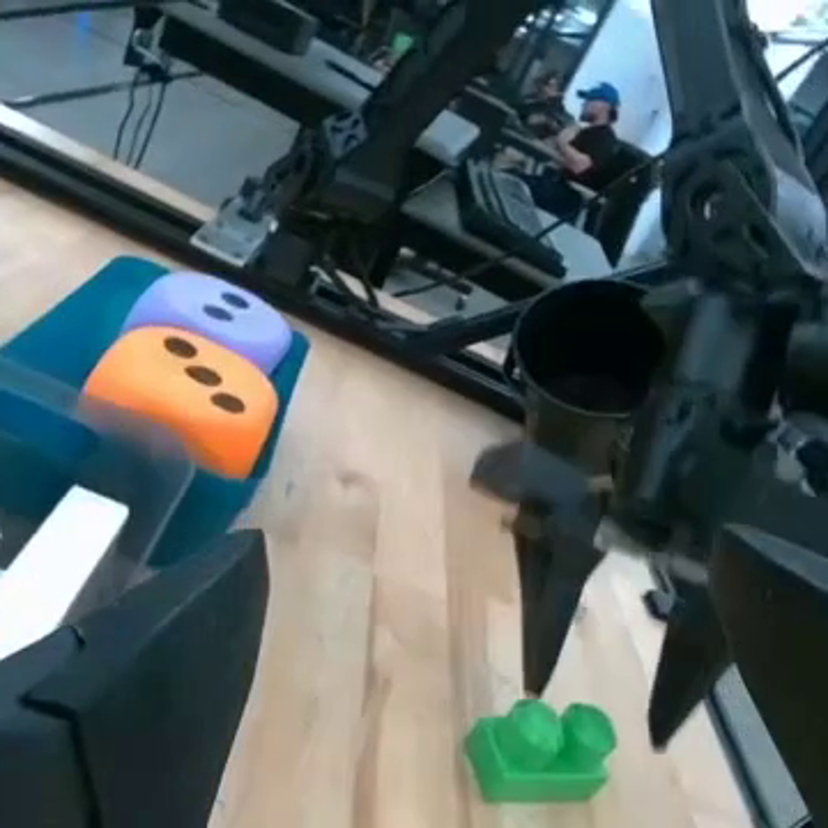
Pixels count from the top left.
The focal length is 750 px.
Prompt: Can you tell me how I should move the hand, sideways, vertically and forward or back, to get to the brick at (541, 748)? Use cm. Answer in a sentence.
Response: It needs 4.5cm to the right, 19.1cm down and 16.2cm forward.

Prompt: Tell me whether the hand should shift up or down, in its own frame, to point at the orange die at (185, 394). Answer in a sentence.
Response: In gripper coordinates, pointing straight at the orange die at (185, 394) requires the gripper to move down.

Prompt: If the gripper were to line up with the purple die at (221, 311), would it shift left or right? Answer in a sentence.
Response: The answer is left.

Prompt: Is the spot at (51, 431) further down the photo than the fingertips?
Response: No.

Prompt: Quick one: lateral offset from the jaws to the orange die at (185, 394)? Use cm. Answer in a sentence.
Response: That's 11.2cm to the left.

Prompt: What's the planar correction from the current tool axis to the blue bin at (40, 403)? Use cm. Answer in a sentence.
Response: To line the gripper up with the blue bin at (40, 403) in its own frame, it should move 15.8cm to the left and 3.7cm down.

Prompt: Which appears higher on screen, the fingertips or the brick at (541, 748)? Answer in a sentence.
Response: The fingertips are higher in the 2D image.

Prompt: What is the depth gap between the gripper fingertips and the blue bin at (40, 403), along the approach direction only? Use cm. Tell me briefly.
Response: Roughly 17.9cm ahead of the tips.

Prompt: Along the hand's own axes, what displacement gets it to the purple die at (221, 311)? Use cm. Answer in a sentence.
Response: The fingertips will meet the purple die at (221, 311) after a gripper-frame move of 11.8cm to the left, 2.8cm down and 31.1cm forward.

